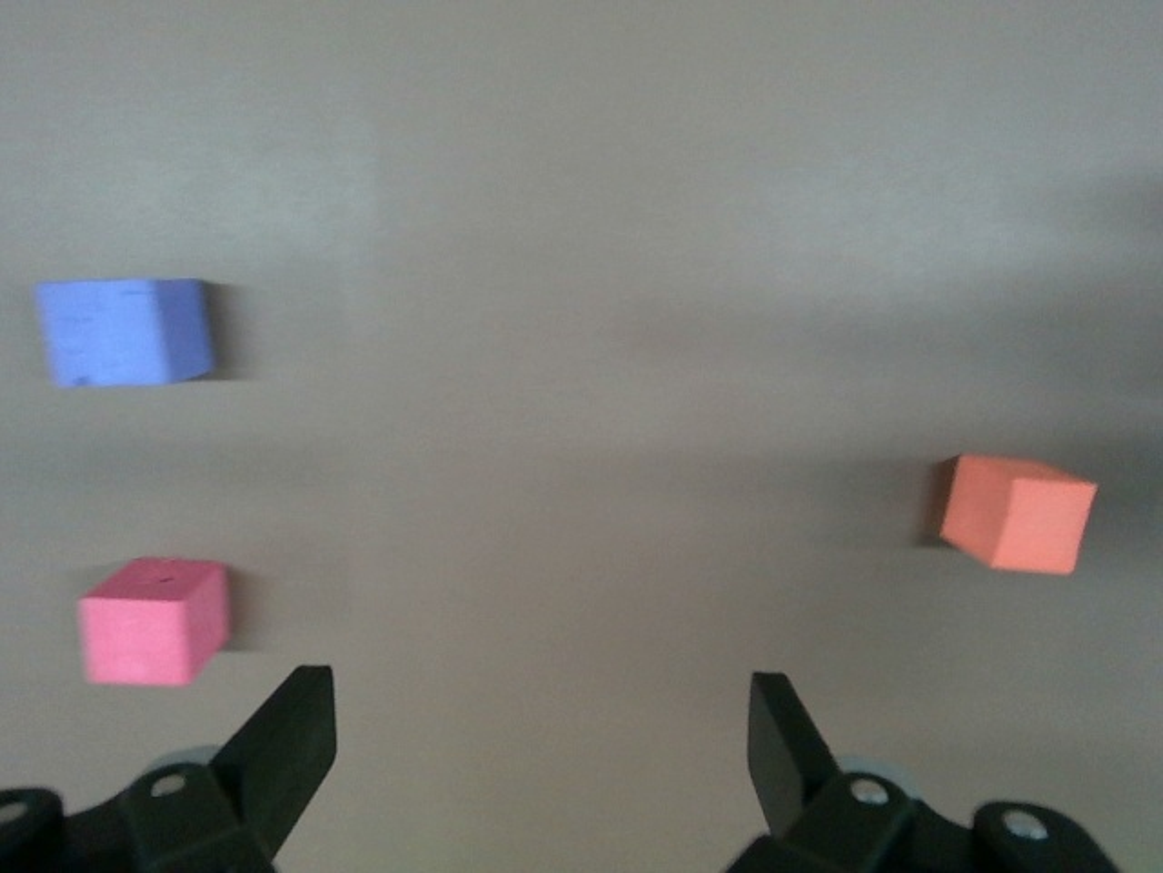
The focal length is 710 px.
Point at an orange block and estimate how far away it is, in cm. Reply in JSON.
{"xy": [1014, 513], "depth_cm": 45.2}
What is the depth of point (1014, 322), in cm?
48.1
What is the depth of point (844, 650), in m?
0.537
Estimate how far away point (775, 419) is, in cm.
48.8
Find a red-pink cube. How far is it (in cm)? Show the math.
Pixel: (155, 619)
Edges: (153, 559), (153, 684)
Apparent span = 684 − 559 = 125 px
Actual span ≈ 8.3 cm
Distance from the camera = focal length × actual span ÷ apparent span = 710 × 8.3 ÷ 125 = 47.1 cm
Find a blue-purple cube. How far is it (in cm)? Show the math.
Pixel: (115, 331)
Edges: (123, 279), (127, 384)
Apparent span = √((127 − 123)² + (384 − 279)²) = 105 px
Actual span ≈ 5.9 cm
Distance from the camera = focal length × actual span ÷ apparent span = 710 × 5.9 ÷ 105 = 39.9 cm
